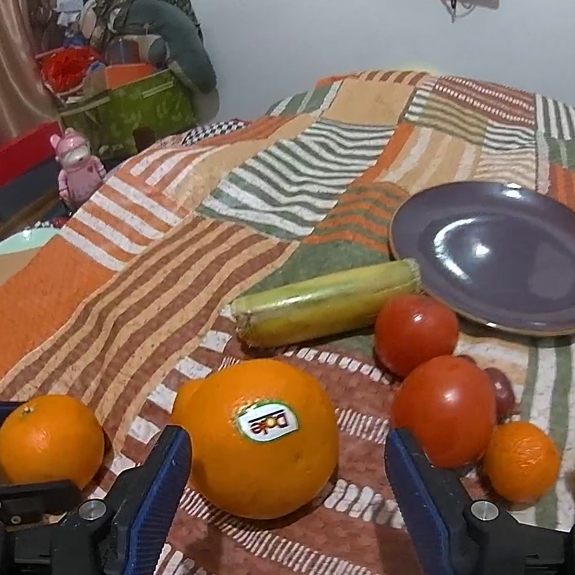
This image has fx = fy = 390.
To fit around the yellow-green stalk seen at column 328, row 308, the fingers should spread 1.4 in.
In the comparison between the yellow-green stalk seen at column 328, row 308 and the stickered orange seen at column 262, row 439, the closer to the camera is the stickered orange.
From one end to the other, the yellow-green stalk seen at column 328, row 308 is roughly 4.3 in.
The scene depth at the purple plate seen at column 502, row 252 is 10.5 in.
